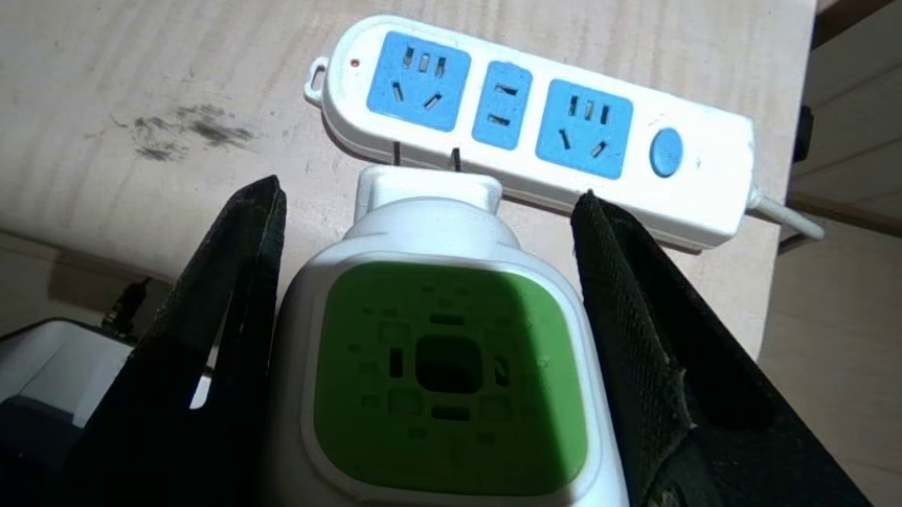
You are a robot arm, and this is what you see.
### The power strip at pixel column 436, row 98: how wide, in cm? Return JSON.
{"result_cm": 5.6}

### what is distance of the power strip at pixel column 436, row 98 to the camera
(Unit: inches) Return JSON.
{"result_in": 10.1}

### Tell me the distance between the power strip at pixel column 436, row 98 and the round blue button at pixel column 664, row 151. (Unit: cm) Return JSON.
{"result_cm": 8.9}

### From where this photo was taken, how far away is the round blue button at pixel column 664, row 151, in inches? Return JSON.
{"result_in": 10.1}

